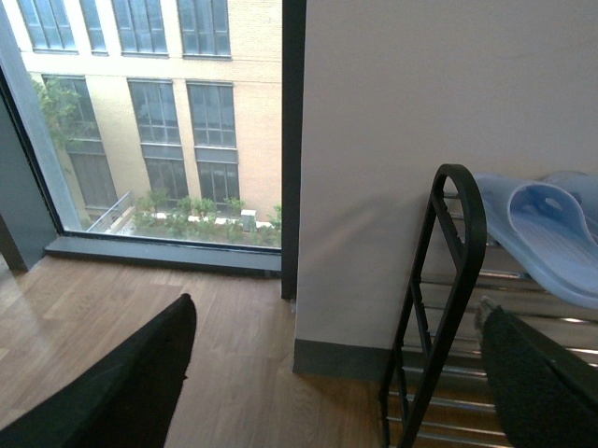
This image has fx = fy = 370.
Answer this for the image: the surface at 139,307 closer to the camera than the surface at 433,334? True or false?
false
How far is the surface at 307,267 from me, looking through this camera?
roughly 64.4 centimetres
From the camera's point of view, which is nearer: the surface at 402,181 or the surface at 322,282?
the surface at 402,181
hey which is further back, the surface at 236,258 or the surface at 306,205
the surface at 236,258
how far is the surface at 236,258 from the surface at 139,307 in real life
roughly 30.0 centimetres
